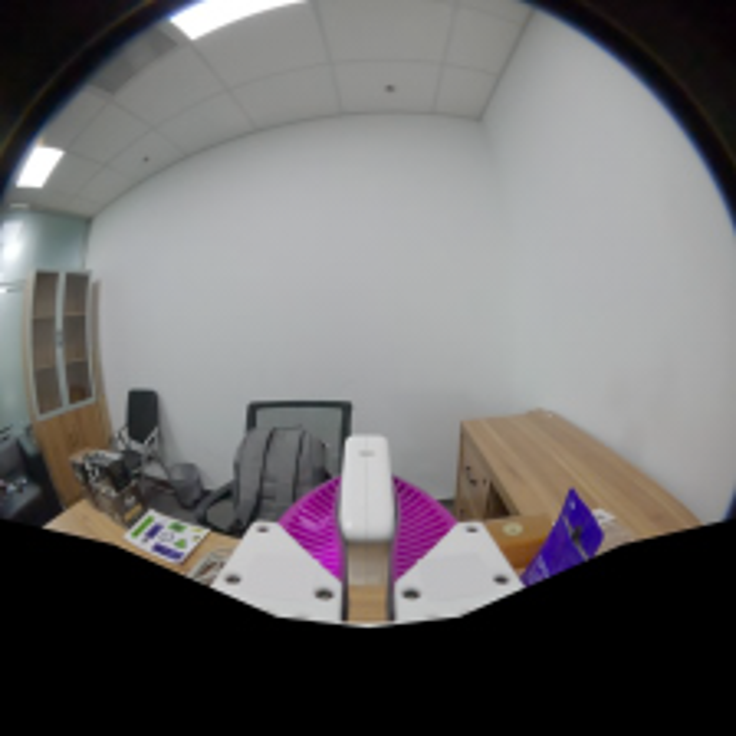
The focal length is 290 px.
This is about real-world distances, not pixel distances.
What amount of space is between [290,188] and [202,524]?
1.650 m

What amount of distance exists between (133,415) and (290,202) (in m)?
1.788

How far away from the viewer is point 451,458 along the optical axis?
1531 millimetres

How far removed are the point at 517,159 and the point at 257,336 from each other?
172.9 centimetres

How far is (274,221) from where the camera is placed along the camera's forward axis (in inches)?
54.51

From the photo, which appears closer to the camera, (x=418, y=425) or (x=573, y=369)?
(x=573, y=369)

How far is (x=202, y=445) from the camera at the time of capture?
1.602m

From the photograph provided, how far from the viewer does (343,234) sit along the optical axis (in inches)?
54.66

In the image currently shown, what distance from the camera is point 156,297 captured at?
4.819 feet

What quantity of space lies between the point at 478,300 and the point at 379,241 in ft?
1.973

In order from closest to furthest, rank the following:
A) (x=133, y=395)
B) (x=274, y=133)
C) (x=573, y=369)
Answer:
(x=573, y=369) < (x=274, y=133) < (x=133, y=395)

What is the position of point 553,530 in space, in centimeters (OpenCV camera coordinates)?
(25.7, 22.8, 28.5)

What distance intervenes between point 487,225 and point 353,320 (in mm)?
924

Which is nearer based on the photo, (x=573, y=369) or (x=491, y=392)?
(x=573, y=369)

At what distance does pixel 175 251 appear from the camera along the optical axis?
1.422 m

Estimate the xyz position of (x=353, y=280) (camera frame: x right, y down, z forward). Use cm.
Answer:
(-7.8, -44.0, 142.4)

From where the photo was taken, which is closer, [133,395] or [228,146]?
[228,146]

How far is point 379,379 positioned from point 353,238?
75.2 cm

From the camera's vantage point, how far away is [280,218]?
54.35 inches

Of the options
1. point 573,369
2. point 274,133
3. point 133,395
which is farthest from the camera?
point 133,395

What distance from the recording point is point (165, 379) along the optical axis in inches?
60.93

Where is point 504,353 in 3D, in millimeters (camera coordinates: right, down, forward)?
(741, -76, 1450)

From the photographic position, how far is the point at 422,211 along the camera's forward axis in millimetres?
1355
